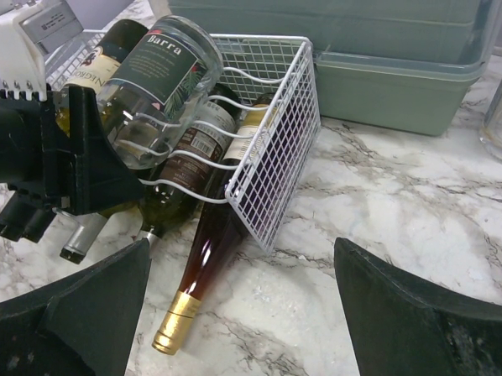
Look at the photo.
Of the gold cap at (169, 337) and the wine rack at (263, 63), the manipulator's fingertips sit nearer to the gold cap.
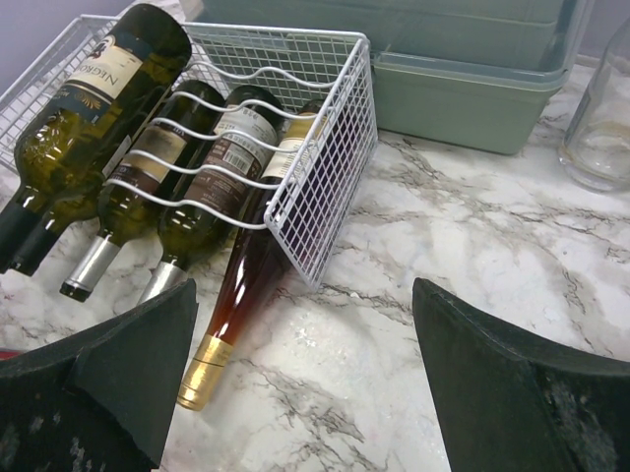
Of the green wine bottle at (93, 117) and the gold cap, the manipulator's fingertips sit nearer to the gold cap.
